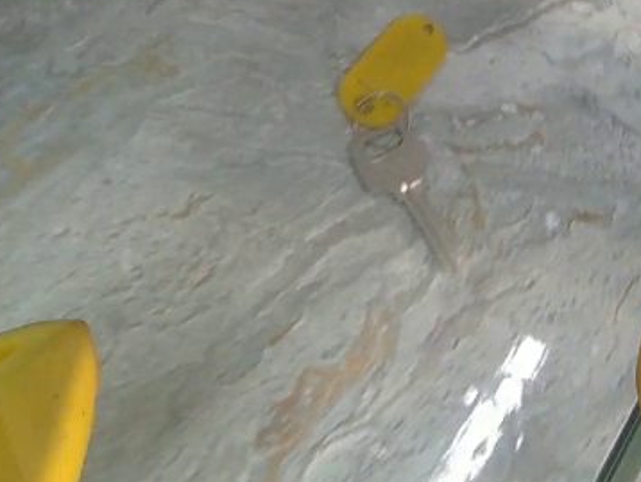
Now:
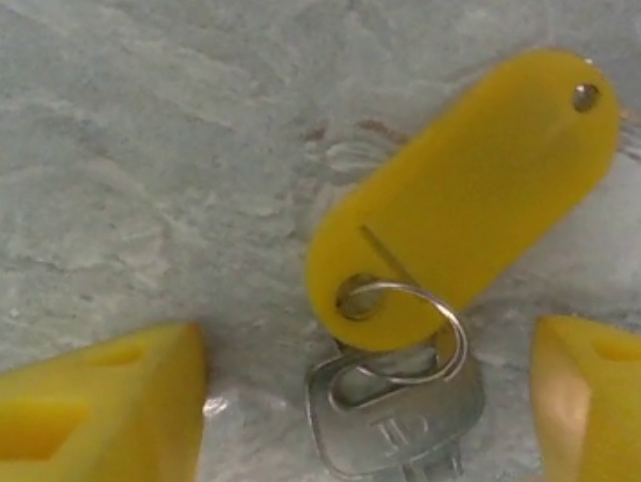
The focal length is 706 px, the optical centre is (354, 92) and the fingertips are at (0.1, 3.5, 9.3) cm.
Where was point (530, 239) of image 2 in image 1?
[423, 83]
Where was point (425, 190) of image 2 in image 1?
[377, 65]
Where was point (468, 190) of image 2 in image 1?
[393, 64]
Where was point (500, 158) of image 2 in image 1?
[402, 53]
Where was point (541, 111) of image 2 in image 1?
[413, 36]
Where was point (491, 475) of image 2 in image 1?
[443, 194]
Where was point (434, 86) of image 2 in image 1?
[371, 34]
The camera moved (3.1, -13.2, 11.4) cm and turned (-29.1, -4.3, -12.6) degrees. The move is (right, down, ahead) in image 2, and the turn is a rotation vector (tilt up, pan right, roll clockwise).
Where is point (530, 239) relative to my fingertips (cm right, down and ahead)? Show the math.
Same point in image 1: (423, 83)
Lens distortion: small
Without the rotation = (423, 83) rotated by (29.1, 4.3, 12.6) degrees = (536, -286)
Shift in y = -286 - 239 = -525 px
Pixels from centre = -286 - 92 = -378 px
Depth = (focal length * move down - pixels from centre * move ahead) / shift = (706 * (-13.2) - (-378) * 11.4) / (-525) = (-9319.2 - (-4309.2)) / (-525) = -5010 / (-525) = 9.5 cm
Right of the camera = (x - centre x) * depth / focal length = (530 - 354) * 9.5 / 706 = 2.4 cm
Down from the camera = (y - centre y) * depth / focal length = (239 - 92) * 9.5 / 706 = 2.0 cm
Offset = (right, down, depth) - fingertips = (2.4, 2.0, 9.5) - (0.1, 3.5, 9.3) = (2.3, -1.5, 0.2) cm
Between the fingers? maybe
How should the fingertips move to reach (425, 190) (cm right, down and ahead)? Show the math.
Same point in image 1: (377, 65)
Lens distortion: small
Without the rotation = (377, 65) rotated by (29.1, 4.3, 12.6) degrees = (490, -321)
Shift in y = -321 - 190 = -511 px
Pixels from centre = -321 - 92 = -413 px
Depth = (focal length * move down - pixels from centre * move ahead) / shift = (706 * (-13.2) - (-413) * 11.4) / (-511) = (-9319.2 - (-4708.2)) / (-511) = -4611 / (-511) = 9.0 cm
Right of the camera = (x - centre x) * depth / focal length = (425 - 354) * 9.0 / 706 = 0.9 cm
Down from the camera = (y - centre y) * depth / focal length = (190 - 92) * 9.0 / 706 = 1.2 cm
Offset = (right, down, depth) - fingertips = (0.9, 1.2, 9.0) - (0.1, 3.5, 9.3) = (0.8, -2.3, -0.3) cm
Between the fingers? no
